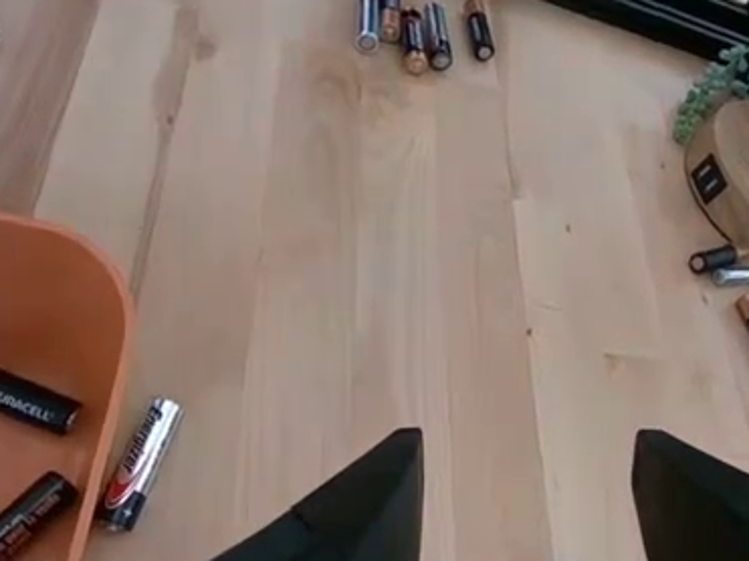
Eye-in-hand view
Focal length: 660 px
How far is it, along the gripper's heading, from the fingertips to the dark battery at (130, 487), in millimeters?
~106 mm.
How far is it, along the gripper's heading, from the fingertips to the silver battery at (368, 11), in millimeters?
~351 mm.
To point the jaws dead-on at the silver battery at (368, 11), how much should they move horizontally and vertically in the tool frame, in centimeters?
7.4 cm to the left, 10.2 cm up.
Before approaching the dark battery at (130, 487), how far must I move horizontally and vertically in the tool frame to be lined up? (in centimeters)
13.4 cm to the left, 7.8 cm down.
